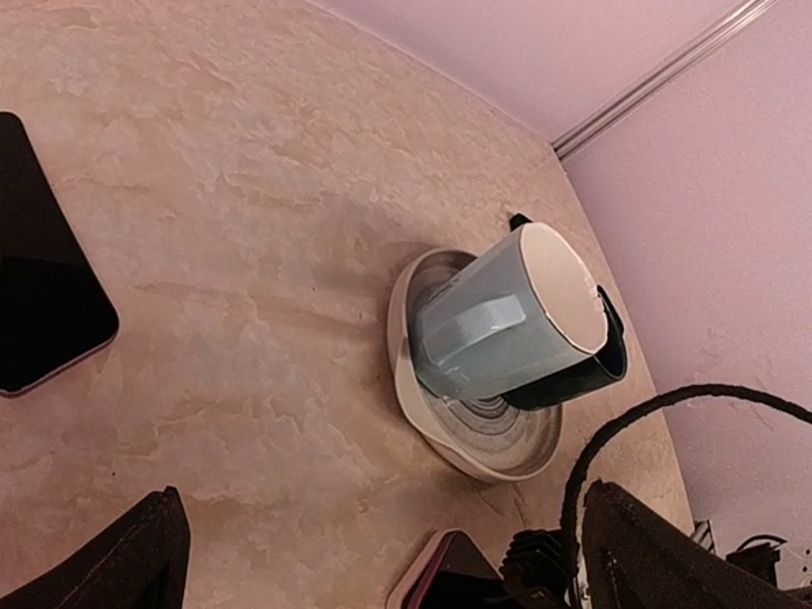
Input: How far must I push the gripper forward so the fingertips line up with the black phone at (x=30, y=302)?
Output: Around 9.3 cm
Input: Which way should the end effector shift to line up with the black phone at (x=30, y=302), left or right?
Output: Left
